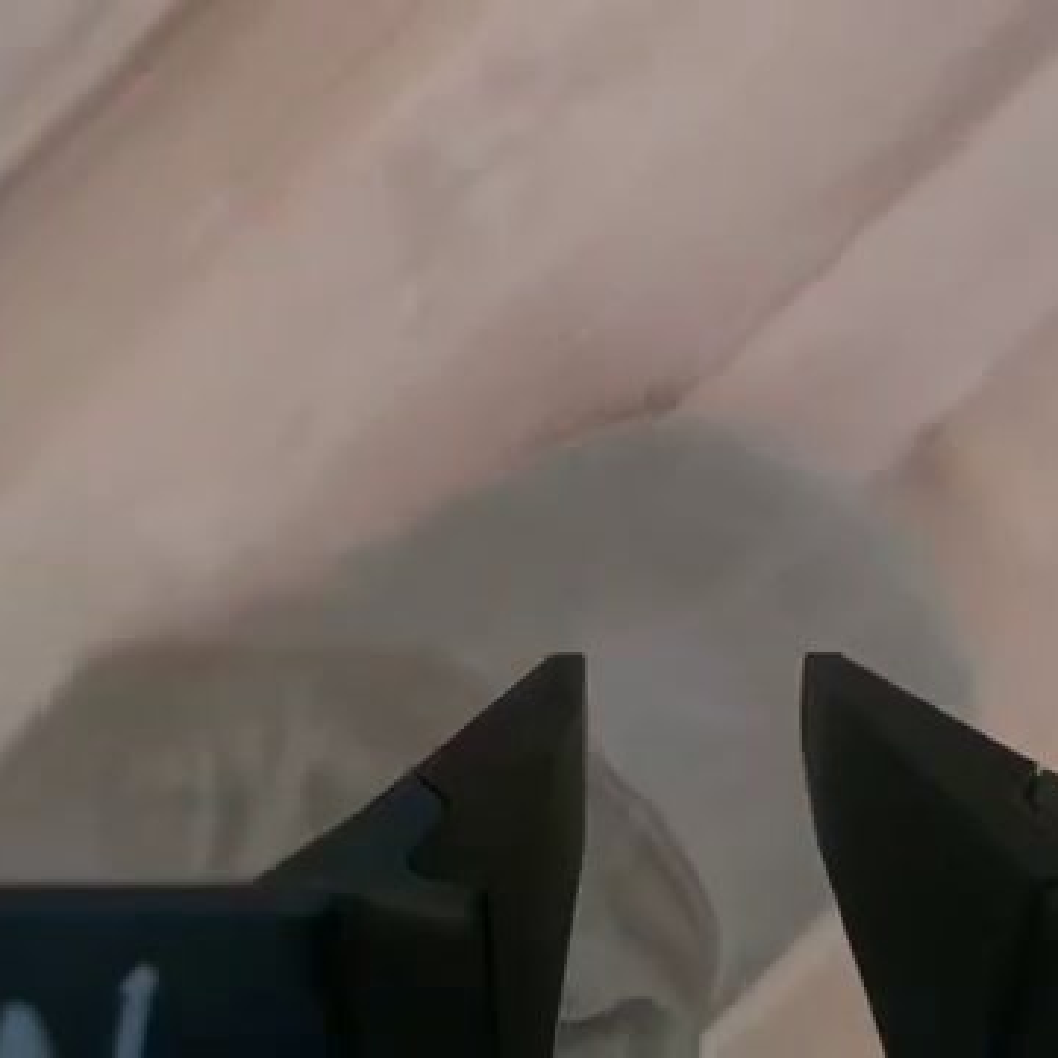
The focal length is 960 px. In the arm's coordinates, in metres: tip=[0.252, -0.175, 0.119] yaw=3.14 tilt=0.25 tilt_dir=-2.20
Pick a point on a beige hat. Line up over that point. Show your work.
Beige hat: at (665, 559)
Spot straight below the gripper: (579, 541)
Gap right in the image: about 0.022 m
Gap up in the image: about -0.005 m
Image right, in the arm's axes = (cos(yaw), sin(yaw)) = (cos(3.14), sin(3.14)) = (-1.000, 0.002)
Image up, in the arm's axes = (-sin(yaw), cos(yaw)) = (-0.002, -1.000)
Move = gap right * image right + gap up * image up = 0.022 * (-1.000, 0.002) + (-0.005) * (-0.002, -1.000) = (-0.022, 0.005) m
New position = tip + move = (0.252, -0.175) + (-0.022, 0.005) = (0.230, -0.170) m
Distance to move = sqrt((-0.022)^2 + 0.005^2) = 0.023 m
Lined up before the move (within 0.02 m)? 0.023 >= 0.02, so no
